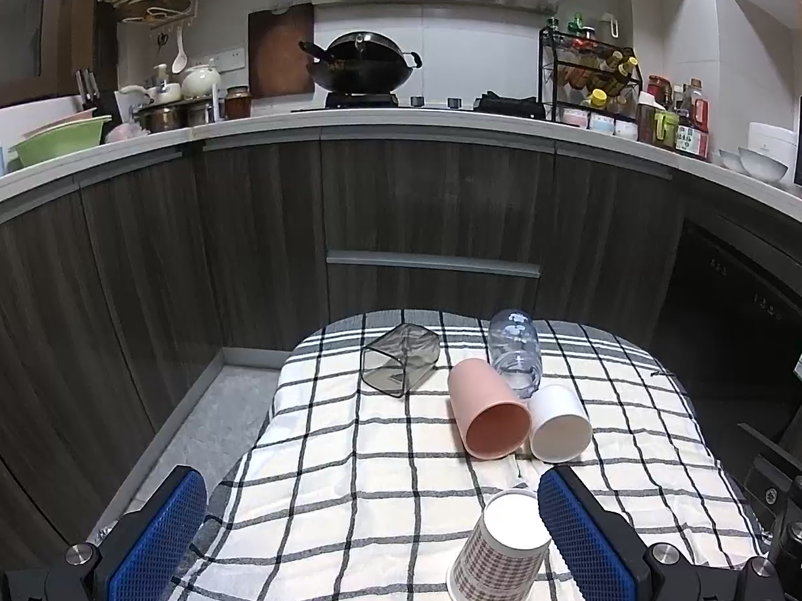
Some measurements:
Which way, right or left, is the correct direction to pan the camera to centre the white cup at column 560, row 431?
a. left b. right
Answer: b
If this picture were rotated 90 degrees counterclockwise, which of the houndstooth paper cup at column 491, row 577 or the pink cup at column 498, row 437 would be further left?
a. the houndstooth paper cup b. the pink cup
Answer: b
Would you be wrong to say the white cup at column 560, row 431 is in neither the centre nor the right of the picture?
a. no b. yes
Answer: b
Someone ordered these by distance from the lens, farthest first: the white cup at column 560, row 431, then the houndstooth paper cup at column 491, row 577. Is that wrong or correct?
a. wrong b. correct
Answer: b
